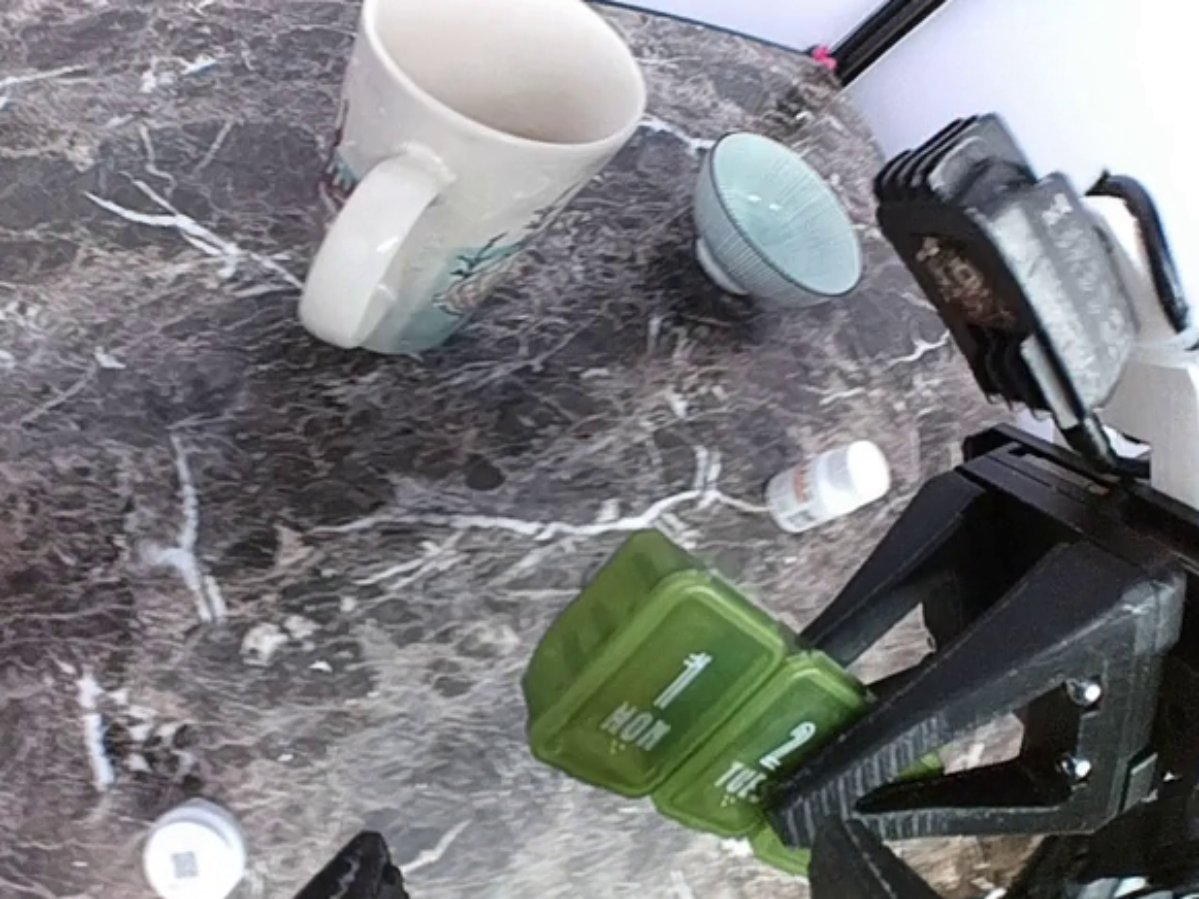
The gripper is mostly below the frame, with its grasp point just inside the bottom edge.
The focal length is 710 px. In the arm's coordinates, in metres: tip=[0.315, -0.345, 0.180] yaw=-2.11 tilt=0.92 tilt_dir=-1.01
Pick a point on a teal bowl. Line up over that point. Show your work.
Teal bowl: at (762, 186)
Going straight down, the gripper lands at: (371, 793)
Gap right in the image ≈ 0.184 m
Gap up in the image ≈ 0.327 m
Image right, in the arm's axes = (cos(yaw), sin(yaw)) = (cos(-2.11), sin(-2.11)) = (-0.513, -0.858)
Image up, in the arm's axes = (-sin(yaw), cos(yaw)) = (0.858, -0.513)
Move = gap right * image right + gap up * image up = 0.184 * (-0.513, -0.858) + 0.327 * (0.858, -0.513) = (0.186, -0.326) m
Goal = tip + move = (0.315, -0.345) + (0.186, -0.326) = (0.501, -0.671) m
Length of the move = sqrt(0.186^2 + (-0.326)^2) = 0.375 m
Lined up before moving (within 0.02 m)? 0.375 >= 0.02, so no
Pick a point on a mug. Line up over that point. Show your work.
Mug: at (485, 100)
Going straight down, the gripper lands at: (371, 793)
Gap right in the image ≈ -0.005 m, ignoring height (the point only appears right of the landing spot because of the viewpoint)
Gap up in the image ≈ 0.237 m
Image right, in the arm's axes = (cos(yaw), sin(yaw)) = (cos(-2.11), sin(-2.11)) = (-0.513, -0.858)
Image up, in the arm's axes = (-sin(yaw), cos(yaw)) = (0.858, -0.513)
Move = gap right * image right + gap up * image up = -0.005 * (-0.513, -0.858) + 0.237 * (0.858, -0.513) = (0.206, -0.117) m
Goal = tip + move = (0.315, -0.345) + (0.206, -0.117) = (0.521, -0.462) m
Length of the move = sqrt(0.206^2 + (-0.117)^2) = 0.237 m
Lined up before moving (within 0.02 m)? 0.237 >= 0.02, so no
